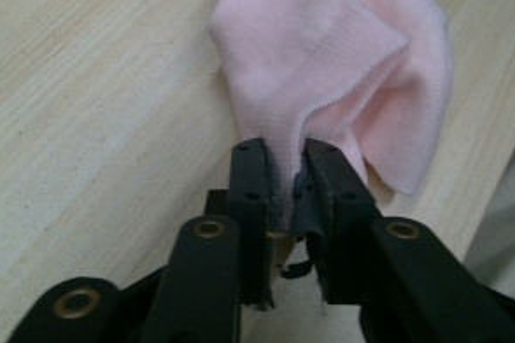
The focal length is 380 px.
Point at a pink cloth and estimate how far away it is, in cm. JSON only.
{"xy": [328, 23], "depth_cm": 9.6}
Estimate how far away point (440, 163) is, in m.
0.13
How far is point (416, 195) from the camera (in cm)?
12.4
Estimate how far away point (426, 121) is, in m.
0.10
